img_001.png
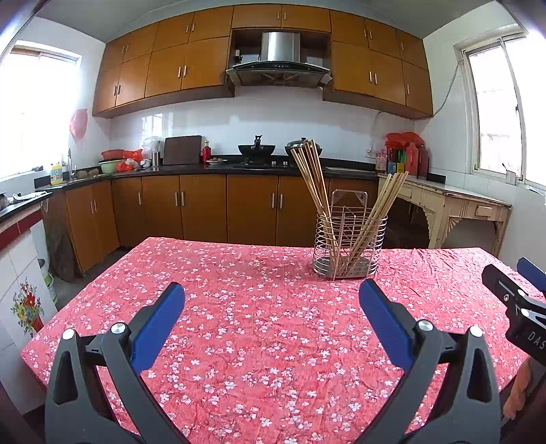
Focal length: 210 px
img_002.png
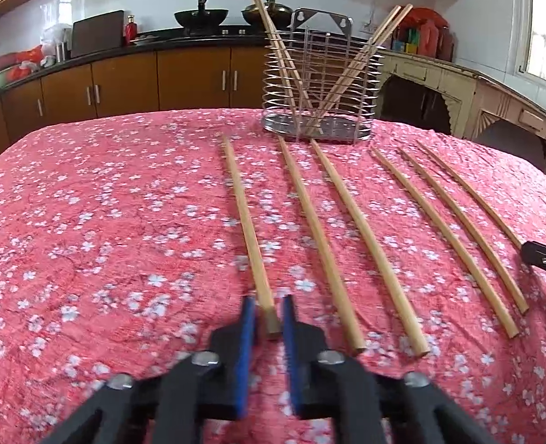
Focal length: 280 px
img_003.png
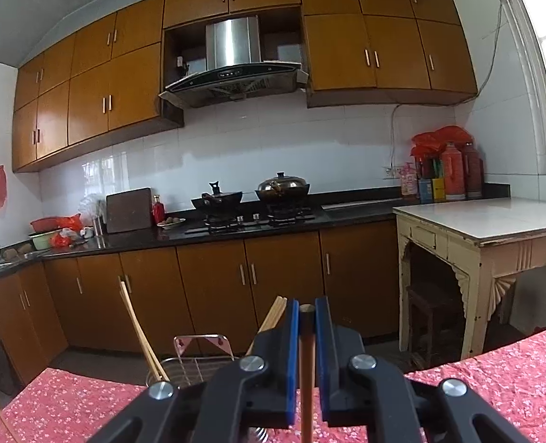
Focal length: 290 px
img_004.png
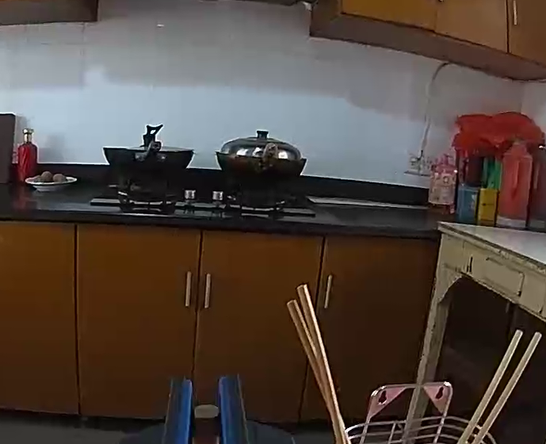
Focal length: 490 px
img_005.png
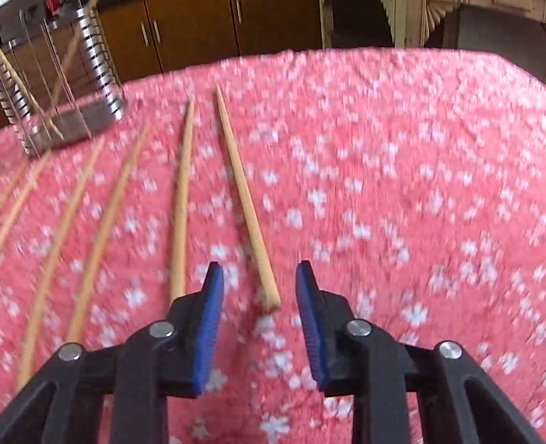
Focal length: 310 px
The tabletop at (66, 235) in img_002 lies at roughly 16.1 centimeters from the camera.
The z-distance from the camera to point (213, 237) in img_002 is 17.3 centimeters.
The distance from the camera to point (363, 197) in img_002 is 22.9 centimeters.
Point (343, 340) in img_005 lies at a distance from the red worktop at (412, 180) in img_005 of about 15.5 centimeters.
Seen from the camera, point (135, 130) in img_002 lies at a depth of 33.9 centimeters.
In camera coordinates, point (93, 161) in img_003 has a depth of 208.1 centimeters.
